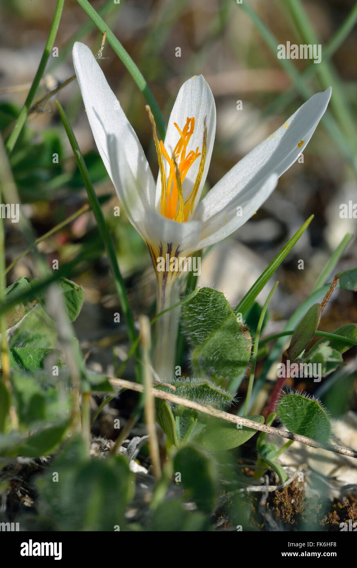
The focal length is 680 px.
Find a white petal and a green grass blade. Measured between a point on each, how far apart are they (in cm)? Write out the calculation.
White petal: pixel (110, 123), depth ≈ 11.7 cm
Green grass blade: pixel (101, 228), depth ≈ 11.5 cm
Offset across the image ≈ 1.8 cm
Depth offset = 11.7 - 11.5 = 0.2 cm
Total distance = sqrt(offset across the image^2 + depth offset^2) = sqrt(1.8^2 + 0.2^2) = 1.8 cm
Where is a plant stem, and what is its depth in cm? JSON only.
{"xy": [150, 399], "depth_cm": 9.4}
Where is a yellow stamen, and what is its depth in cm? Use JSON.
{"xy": [158, 159], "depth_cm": 11.6}
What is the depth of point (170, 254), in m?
0.12
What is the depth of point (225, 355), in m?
0.12
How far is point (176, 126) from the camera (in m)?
0.12
